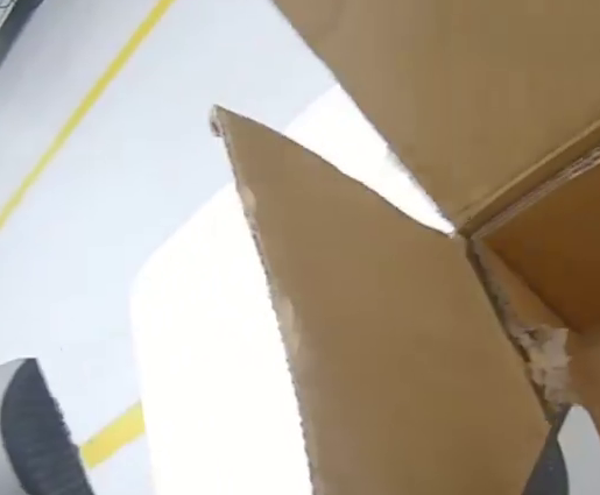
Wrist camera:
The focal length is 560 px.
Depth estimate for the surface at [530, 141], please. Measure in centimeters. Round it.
About 20 cm from the camera.
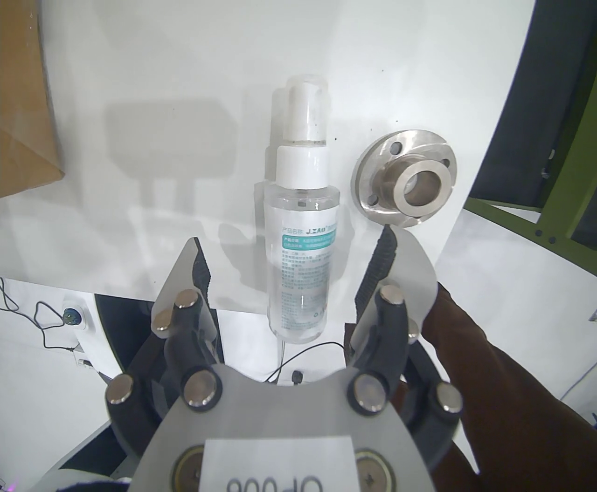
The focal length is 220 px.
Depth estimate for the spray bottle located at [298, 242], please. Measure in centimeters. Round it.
About 11 cm from the camera.
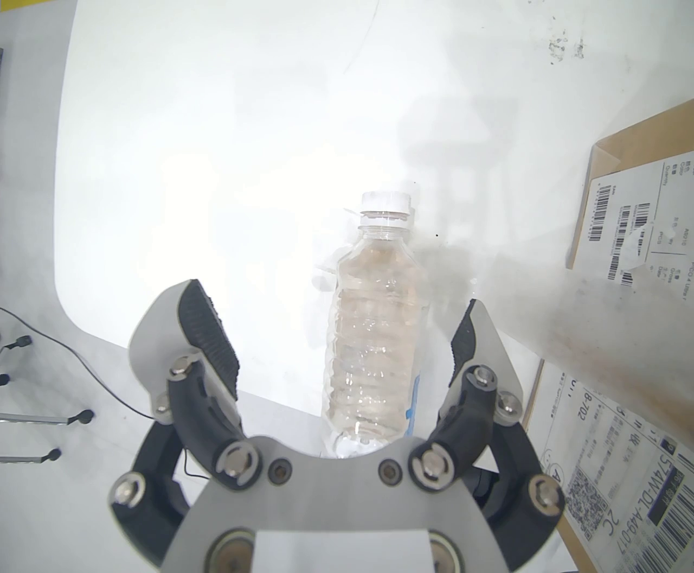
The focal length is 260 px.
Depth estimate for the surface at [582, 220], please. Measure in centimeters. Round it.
About 16 cm from the camera.
